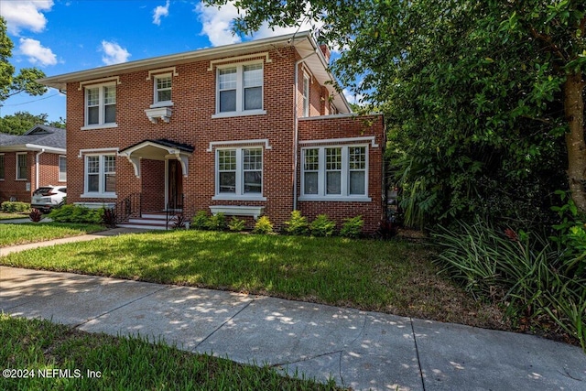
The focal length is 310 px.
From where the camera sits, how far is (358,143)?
10320 millimetres

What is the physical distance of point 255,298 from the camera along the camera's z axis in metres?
4.55

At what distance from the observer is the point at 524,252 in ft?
14.1

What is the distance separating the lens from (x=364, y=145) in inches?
403

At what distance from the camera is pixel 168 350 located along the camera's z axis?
9.79ft

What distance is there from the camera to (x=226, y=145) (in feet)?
37.1

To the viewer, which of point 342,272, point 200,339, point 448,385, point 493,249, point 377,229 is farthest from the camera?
point 377,229

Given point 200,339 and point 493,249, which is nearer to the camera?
point 200,339

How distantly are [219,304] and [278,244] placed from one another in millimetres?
3840

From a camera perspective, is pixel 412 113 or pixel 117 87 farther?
pixel 117 87

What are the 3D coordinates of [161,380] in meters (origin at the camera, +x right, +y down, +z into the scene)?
(-1.06, 1.50, 2.49)

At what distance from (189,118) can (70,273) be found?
7452 millimetres

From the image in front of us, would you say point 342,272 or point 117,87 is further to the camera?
point 117,87

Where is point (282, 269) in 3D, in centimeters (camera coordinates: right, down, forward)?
(-20, 139, 577)

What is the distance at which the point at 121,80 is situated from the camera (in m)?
12.7

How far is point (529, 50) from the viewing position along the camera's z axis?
3.99 meters

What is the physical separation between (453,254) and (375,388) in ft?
11.1

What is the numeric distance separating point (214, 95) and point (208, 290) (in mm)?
8475

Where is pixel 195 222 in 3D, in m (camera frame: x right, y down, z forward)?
(-3.54, 1.00, 11.16)

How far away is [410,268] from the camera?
588 centimetres

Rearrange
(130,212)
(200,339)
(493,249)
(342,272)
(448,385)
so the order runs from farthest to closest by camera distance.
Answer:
(130,212), (342,272), (493,249), (200,339), (448,385)

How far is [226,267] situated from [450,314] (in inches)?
150

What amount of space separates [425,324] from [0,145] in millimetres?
26331
